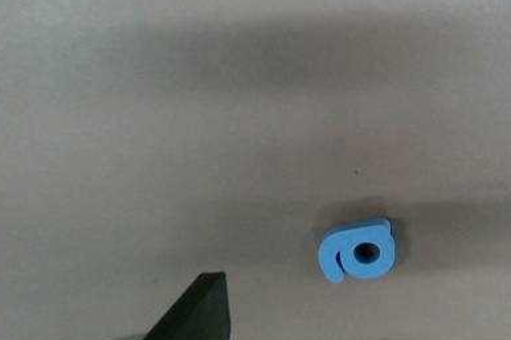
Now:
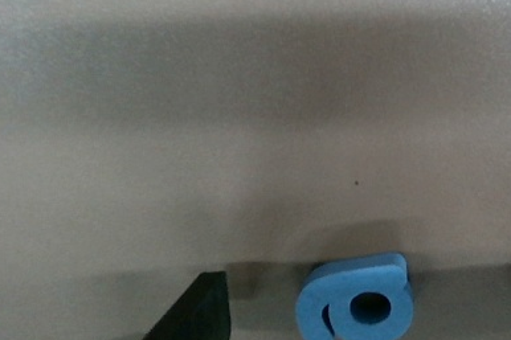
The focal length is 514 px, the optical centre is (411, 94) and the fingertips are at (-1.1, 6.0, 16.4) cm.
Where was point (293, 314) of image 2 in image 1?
[316, 258]
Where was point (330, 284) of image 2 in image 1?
[340, 238]
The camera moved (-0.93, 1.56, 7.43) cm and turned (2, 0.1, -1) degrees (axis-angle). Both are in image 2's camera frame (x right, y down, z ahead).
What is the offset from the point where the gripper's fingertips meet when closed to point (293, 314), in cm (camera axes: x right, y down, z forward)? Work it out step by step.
Match in image 1: (316, 258)
Lens distortion: small
With the camera's turn undone = (316, 258) rotated by (-2, -0.1, 1) degrees = (311, 276)
Disparity in y = 276 − 314 = -38 px
Pixels from centre = 276 − 94 = 182 px
Depth = (focal length × move down − pixels from centre × move ahead) ÷ disparity = (514 × 1.56 − 182 × 7.43) ÷ (-38) = (801.84 − 1352.26) ÷ (-38) = -550.42 ÷ (-38) = 14.5 cm
Right of the camera = (x − centre x) × depth ÷ focal length = (293 − 411) × 14.5 ÷ 514 = -3.3 cm
Down from the camera = (y − centre y) × depth ÷ focal length = (314 − 94) × 14.5 ÷ 514 = 6.2 cm
From the fingertips = (right, down, depth) − fingertips = (-3.3, 6.2, 14.5) − (-1.1, 6.0, 16.4) = (-2.2, 0.2, -1.9) cm
Is that point where the fingertips would close? maybe
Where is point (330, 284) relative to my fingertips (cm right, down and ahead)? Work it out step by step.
Match in image 1: (340, 238)
Lens distortion: small
With the camera's turn undone = (340, 238) rotated by (-2, -0.1, 1) degrees = (336, 256)
Disparity in y = 256 − 284 = -28 px
Pixels from centre = 256 − 94 = 162 px
Depth = (focal length × move down − pixels from centre × move ahead) ÷ disparity = (514 × 1.56 − 162 × 7.43) ÷ (-28) = (801.84 − 1203.66) ÷ (-28) = -401.82 ÷ (-28) = 14.4 cm
Right of the camera = (x − centre x) × depth ÷ focal length = (330 − 411) × 14.4 ÷ 514 = -2.3 cm
Down from the camera = (y − centre y) × depth ÷ focal length = (284 − 94) × 14.4 ÷ 514 = 5.3 cm
From the fingertips = (right, down, depth) − fingertips = (-2.3, 5.3, 14.4) − (-1.1, 6.0, 16.4) = (-1.2, -0.7, -2.0) cm
Is that point where the fingertips would close? yes
